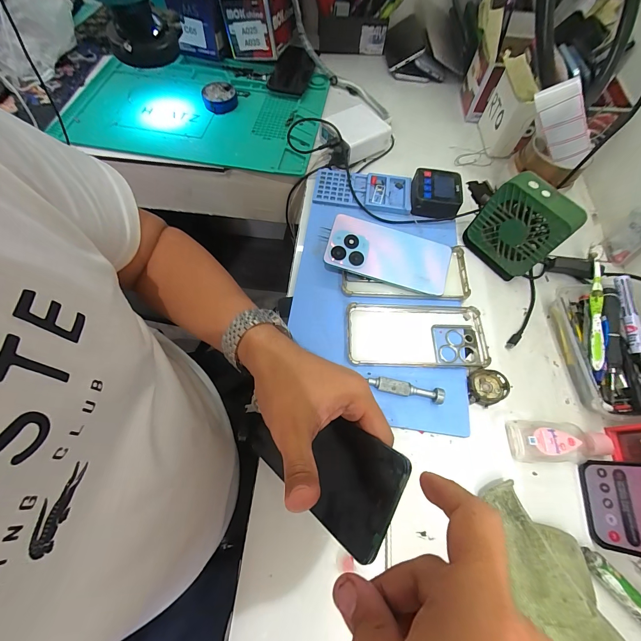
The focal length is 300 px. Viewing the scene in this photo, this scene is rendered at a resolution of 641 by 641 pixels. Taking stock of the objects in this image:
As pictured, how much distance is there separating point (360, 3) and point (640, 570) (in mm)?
920

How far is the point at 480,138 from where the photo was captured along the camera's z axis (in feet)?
1.83

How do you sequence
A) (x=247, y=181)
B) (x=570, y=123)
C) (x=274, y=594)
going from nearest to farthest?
(x=274, y=594), (x=570, y=123), (x=247, y=181)

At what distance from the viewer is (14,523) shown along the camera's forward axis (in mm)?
168

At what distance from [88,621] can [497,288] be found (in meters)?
0.52

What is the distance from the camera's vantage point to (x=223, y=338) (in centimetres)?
28.1

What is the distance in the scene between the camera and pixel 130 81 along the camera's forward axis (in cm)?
60.7

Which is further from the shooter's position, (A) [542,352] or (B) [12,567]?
(A) [542,352]

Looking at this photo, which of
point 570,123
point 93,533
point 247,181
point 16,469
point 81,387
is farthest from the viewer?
point 247,181

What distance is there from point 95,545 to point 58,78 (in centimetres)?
82.5

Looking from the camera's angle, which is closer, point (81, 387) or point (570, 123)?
point (81, 387)

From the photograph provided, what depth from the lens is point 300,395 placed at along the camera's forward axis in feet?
0.75

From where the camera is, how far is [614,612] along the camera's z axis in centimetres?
28.3

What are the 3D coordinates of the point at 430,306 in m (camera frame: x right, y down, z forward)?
(0.142, -0.018, 0.394)

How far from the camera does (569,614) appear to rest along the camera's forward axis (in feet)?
0.79

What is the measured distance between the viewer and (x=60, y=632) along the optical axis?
0.628 feet

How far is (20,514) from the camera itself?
0.17 metres

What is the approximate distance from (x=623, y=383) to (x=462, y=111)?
1.743ft

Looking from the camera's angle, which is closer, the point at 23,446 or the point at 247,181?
the point at 23,446

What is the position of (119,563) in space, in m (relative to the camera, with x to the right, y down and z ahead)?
(-0.152, 0.184, 0.231)

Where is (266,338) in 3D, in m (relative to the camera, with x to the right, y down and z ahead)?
(-0.046, 0.016, 0.260)

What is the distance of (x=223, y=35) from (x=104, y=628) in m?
0.88

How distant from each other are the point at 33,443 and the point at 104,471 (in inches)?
2.91
